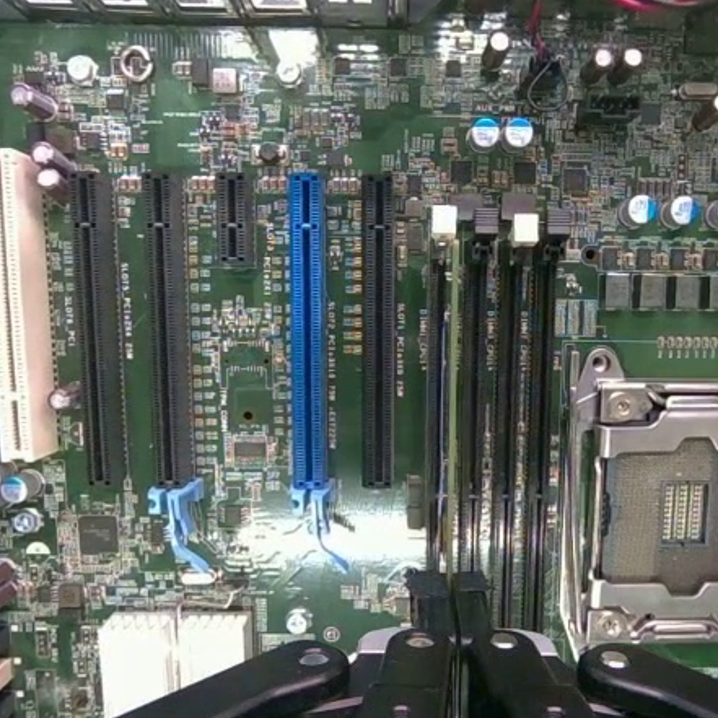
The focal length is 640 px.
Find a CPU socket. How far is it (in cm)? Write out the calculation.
Location: (686, 542)
Opposite edges: (686, 641), (691, 382)
Size in the image = √((691 - 686)² + (641 - 382)²) = 259 px
True size ≈ 8.3 cm
Distance = focal length × true size / size in the image = 640 × 8.3 / 259 = 20.5 cm
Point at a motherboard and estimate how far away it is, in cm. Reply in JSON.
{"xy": [298, 319], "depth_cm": 18.5}
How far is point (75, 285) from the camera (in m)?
0.184
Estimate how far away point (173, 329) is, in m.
0.189
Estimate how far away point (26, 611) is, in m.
0.201
